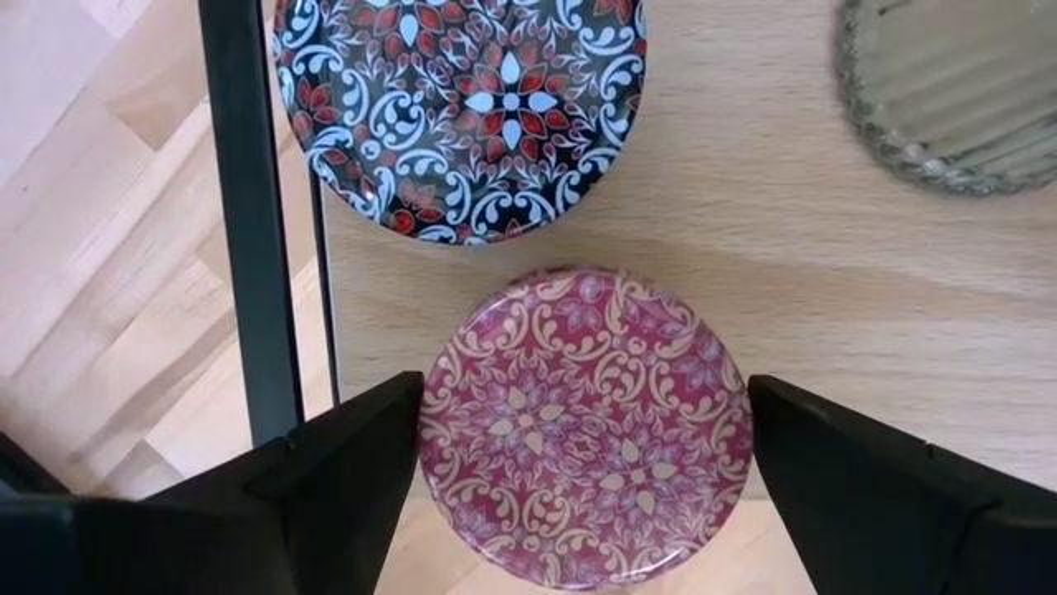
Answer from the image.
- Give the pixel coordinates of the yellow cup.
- No yellow cup in view, so I can't say.
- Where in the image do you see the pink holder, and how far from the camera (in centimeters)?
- (585, 425), 9.2 cm
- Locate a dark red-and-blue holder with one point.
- (459, 101)
